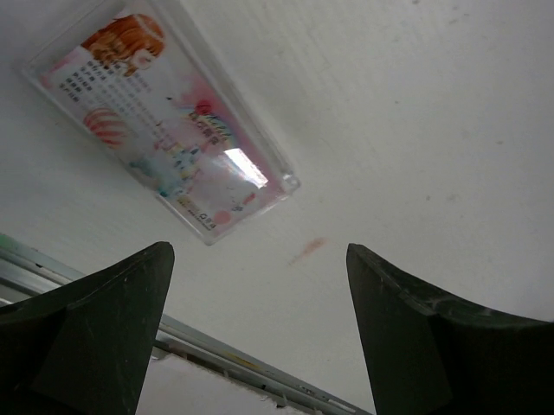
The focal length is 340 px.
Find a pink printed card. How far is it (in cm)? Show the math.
Pixel: (164, 130)
Edge pixels: (112, 155), (224, 70)
Span in the image = sqrt((224 - 112)**2 + (155 - 70)**2) = 141 px
True span ~ 6.6 cm
Depth = focal length * true span / span in the image = 340 * 6.6 / 141 = 15.9 cm
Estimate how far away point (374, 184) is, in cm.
20.4
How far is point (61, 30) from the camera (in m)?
0.126
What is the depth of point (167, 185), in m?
0.173
